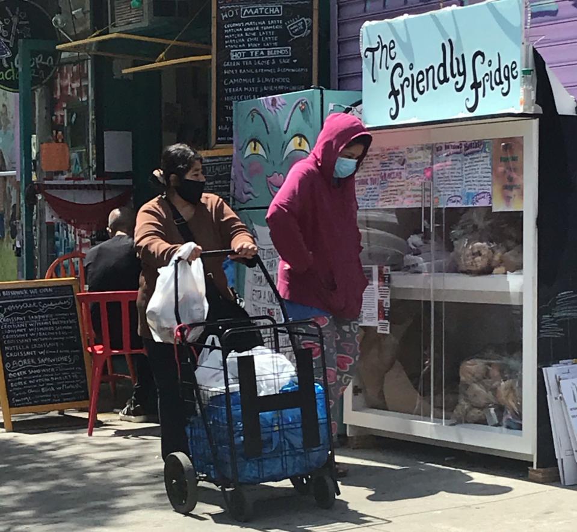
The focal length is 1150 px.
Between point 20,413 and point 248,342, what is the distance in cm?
312

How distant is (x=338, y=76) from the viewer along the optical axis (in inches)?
336

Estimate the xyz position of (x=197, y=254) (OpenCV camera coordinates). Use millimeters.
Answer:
(-439, -53, 5523)

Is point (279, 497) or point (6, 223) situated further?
point (6, 223)

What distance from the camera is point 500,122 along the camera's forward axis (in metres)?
6.24

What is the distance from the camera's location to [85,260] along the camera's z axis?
28.4 ft

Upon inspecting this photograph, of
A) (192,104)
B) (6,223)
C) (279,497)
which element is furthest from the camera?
(6,223)

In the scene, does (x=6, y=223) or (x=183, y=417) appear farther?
(x=6, y=223)

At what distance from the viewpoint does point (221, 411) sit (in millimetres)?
5402

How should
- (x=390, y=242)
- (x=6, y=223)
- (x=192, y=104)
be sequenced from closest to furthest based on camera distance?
(x=390, y=242) < (x=192, y=104) < (x=6, y=223)

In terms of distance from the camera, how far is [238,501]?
17.8ft

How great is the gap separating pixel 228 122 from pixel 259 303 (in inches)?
62.6

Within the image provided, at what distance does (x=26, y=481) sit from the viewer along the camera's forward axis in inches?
258

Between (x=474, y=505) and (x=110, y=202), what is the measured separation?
569cm

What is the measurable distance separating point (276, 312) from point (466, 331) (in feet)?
4.37

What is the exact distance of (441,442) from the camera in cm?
668

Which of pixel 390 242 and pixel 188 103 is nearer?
pixel 390 242

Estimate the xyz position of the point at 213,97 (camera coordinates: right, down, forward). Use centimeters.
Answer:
(-56, -125, 856)

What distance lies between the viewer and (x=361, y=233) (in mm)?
7211

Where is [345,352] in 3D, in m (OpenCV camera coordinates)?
(0.31, 0.47, 6.25)

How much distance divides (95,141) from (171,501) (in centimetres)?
559

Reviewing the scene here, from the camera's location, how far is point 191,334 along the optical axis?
5633mm

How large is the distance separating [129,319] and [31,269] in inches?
103
